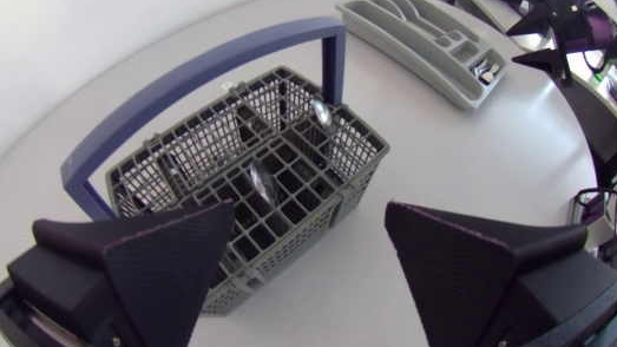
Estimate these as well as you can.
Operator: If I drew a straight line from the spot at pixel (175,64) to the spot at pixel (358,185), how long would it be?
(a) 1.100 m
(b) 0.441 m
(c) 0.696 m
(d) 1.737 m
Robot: (b) 0.441 m
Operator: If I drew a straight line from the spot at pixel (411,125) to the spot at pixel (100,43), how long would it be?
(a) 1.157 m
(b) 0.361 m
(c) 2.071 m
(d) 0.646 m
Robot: (d) 0.646 m
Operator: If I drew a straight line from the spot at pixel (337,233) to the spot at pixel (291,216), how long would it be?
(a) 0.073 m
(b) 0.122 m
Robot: (b) 0.122 m
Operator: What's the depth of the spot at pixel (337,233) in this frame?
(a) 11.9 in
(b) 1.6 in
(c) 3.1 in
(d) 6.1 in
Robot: (a) 11.9 in
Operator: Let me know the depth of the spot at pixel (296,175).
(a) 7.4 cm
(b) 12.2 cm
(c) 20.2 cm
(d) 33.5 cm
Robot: (c) 20.2 cm
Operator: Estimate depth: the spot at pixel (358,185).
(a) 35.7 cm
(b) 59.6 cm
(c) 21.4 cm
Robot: (c) 21.4 cm
